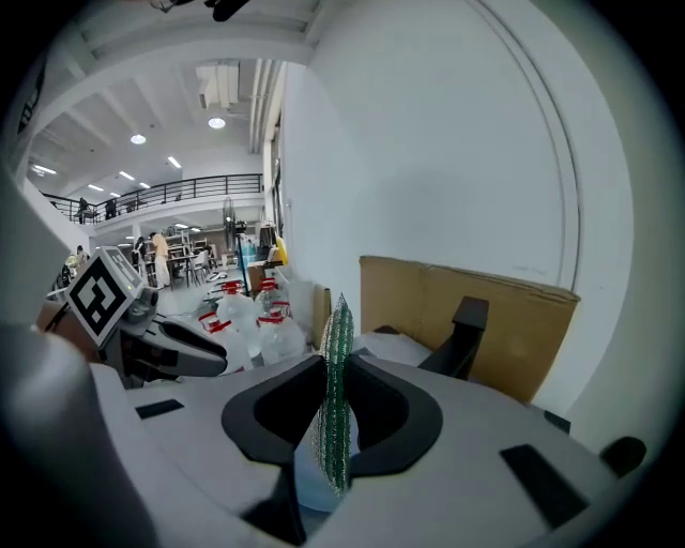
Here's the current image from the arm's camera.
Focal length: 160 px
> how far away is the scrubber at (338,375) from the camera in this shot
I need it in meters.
Roughly 0.098 meters.
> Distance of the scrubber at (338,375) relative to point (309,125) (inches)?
It's about 57.7 inches.
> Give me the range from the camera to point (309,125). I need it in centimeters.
Roughly 94.5 centimeters from the viewpoint.
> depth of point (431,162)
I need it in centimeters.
Looks like 32.0 centimeters.
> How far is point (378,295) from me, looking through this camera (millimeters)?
545 millimeters from the camera.
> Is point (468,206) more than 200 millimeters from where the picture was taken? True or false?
True.
